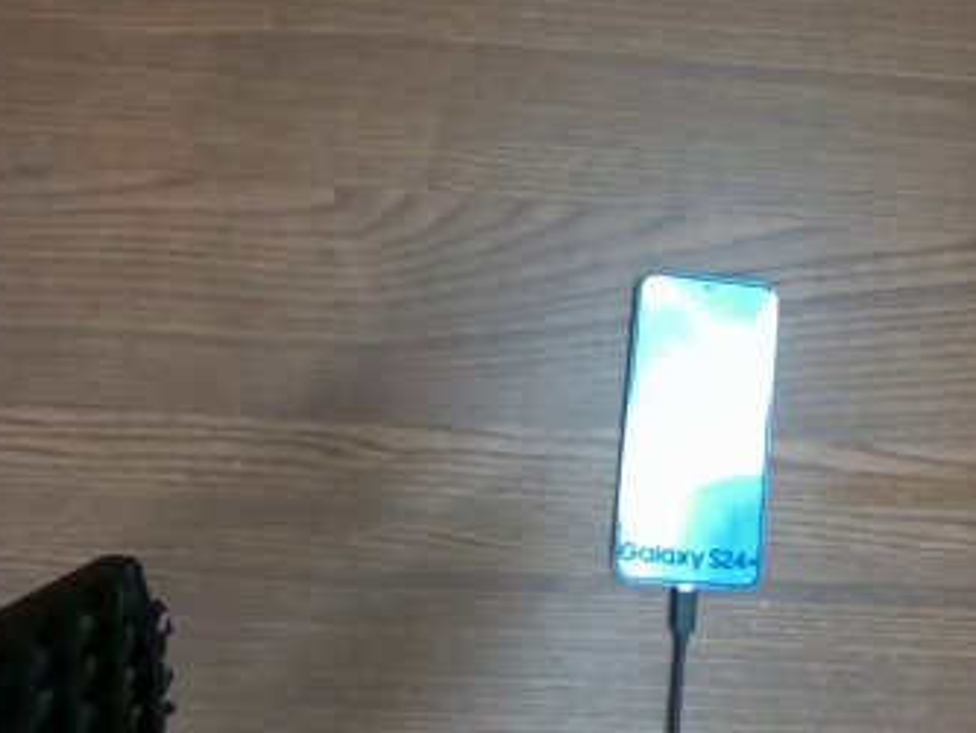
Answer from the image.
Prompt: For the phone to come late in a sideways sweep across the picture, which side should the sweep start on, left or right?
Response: left

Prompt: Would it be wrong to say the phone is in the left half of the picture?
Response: yes

